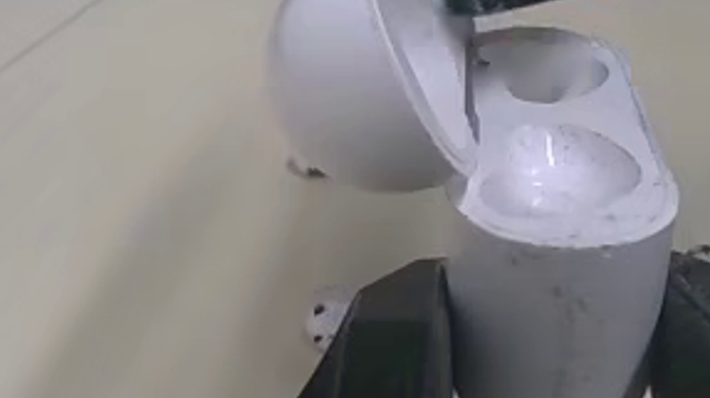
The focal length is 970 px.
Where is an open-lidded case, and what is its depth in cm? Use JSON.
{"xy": [518, 119], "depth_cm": 8.8}
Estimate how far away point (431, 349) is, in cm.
7.6
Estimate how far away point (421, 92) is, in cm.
8.7
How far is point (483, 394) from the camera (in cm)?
8.6
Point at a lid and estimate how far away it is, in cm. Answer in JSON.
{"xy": [364, 43], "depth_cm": 8.5}
